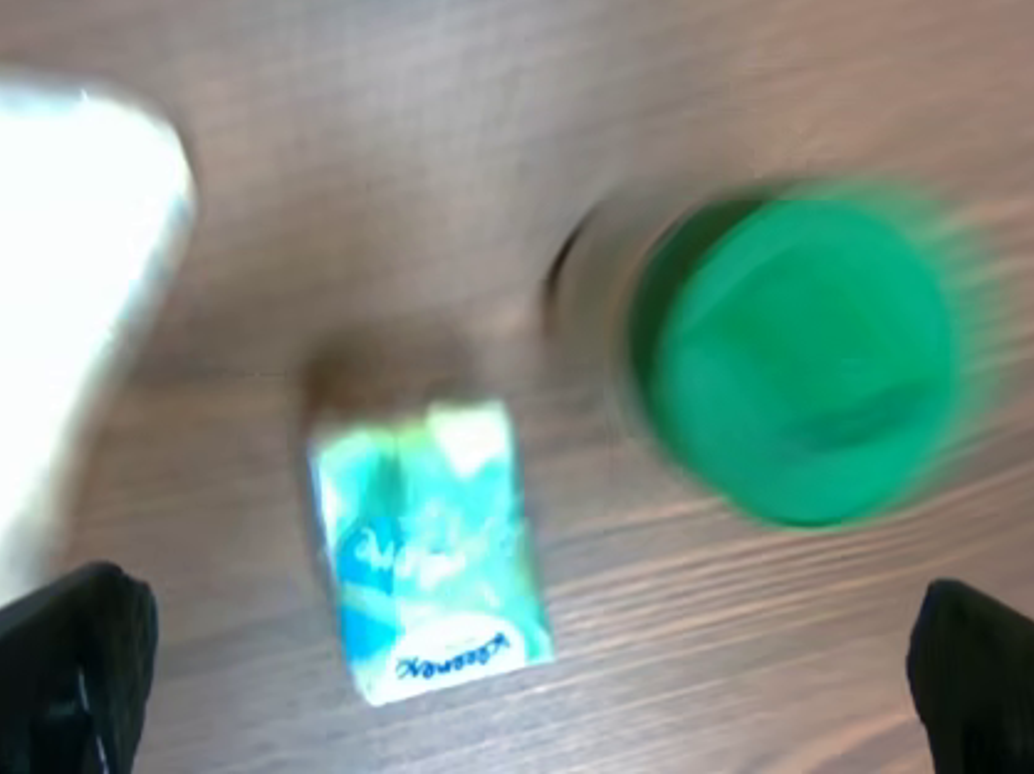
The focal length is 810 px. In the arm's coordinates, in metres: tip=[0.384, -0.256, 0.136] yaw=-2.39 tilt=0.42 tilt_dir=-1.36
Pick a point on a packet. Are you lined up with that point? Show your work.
Packet: at (411, 476)
Where the gripper would land: (426, 423)
Error right in the image ~ -0.005 m
Error up in the image ~ -0.012 m
Image right, in the arm's axes = (cos(yaw), sin(yaw)) = (cos(-2.39), sin(-2.39)) = (-0.731, -0.683)
Image up, in the arm's axes = (-sin(yaw), cos(yaw)) = (0.683, -0.731)
Move = error right * image right + error up * image up = -0.005 * (-0.731, -0.683) + (-0.012) * (0.683, -0.731) = (-0.005, 0.012) m
Goal = tip + move = (0.384, -0.256) + (-0.005, 0.012) = (0.379, -0.244) m
Length of the move = sqrt((-0.005)**2 + 0.012**2) = 0.013 m
Lined up (within 0.02 m)? 0.013 < 0.02, so yes
